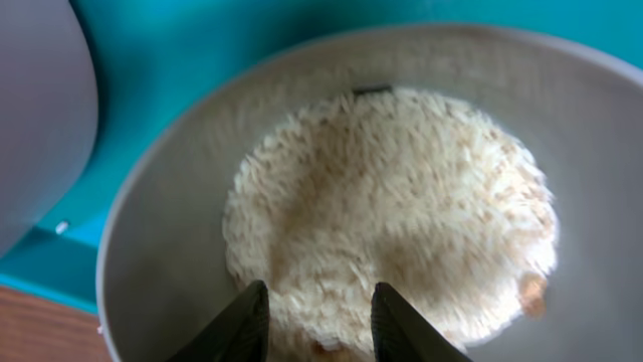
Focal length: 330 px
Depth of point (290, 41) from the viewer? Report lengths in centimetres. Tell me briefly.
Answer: From the viewpoint of this photo, point (290, 41) is 8.9 cm away.
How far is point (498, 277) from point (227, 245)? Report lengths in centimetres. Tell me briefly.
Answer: Measured point to point, point (498, 277) and point (227, 245) are 9.2 cm apart.
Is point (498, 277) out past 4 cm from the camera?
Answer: Yes
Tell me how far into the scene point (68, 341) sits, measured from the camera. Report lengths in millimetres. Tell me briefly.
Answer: The range from the camera to point (68, 341) is 145 mm.
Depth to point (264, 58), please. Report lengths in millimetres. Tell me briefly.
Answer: Relative to the camera, point (264, 58) sits at a depth of 91 mm.
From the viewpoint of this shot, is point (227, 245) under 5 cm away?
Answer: No
